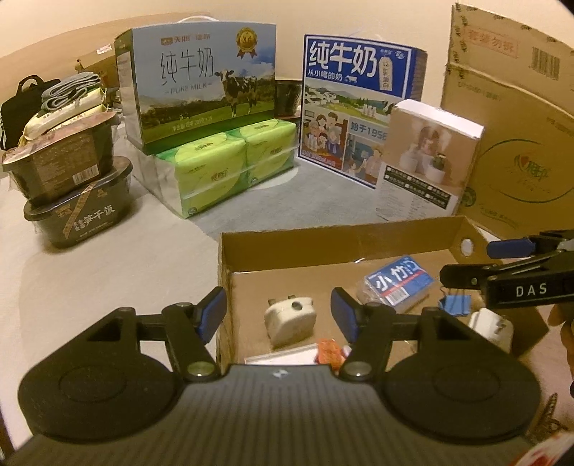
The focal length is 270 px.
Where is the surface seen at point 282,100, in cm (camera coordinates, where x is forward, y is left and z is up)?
(53.0, -0.4, 27.2)

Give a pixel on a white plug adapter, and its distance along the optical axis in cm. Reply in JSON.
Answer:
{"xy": [291, 320], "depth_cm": 21.0}

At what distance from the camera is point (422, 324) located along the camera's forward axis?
0.257 feet

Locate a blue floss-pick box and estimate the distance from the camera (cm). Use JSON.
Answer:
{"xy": [398, 281], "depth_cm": 26.3}

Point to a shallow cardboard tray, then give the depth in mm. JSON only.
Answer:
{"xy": [323, 240], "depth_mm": 296}

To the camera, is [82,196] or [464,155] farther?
[82,196]

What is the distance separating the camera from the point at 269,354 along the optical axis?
0.731 ft

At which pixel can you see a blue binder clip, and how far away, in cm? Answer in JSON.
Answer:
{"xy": [456, 305], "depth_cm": 25.4}

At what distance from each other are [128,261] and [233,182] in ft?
0.67

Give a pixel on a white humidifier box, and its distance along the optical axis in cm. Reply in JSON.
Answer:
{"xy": [427, 158], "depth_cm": 31.3}

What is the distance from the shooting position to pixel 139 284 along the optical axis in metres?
0.29

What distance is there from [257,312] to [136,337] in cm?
20.1

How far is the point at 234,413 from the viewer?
4.5cm

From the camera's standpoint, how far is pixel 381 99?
0.39 m

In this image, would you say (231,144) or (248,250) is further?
(231,144)

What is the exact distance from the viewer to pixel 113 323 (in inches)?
3.07

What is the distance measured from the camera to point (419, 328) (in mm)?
79

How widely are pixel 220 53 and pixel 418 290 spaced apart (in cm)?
43.1

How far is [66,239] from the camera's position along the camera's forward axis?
1.030 feet

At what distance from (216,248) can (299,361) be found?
185mm

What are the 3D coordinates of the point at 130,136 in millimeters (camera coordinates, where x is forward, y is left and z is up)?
(390, 260, 158)

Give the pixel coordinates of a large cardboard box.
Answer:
[513, 118]
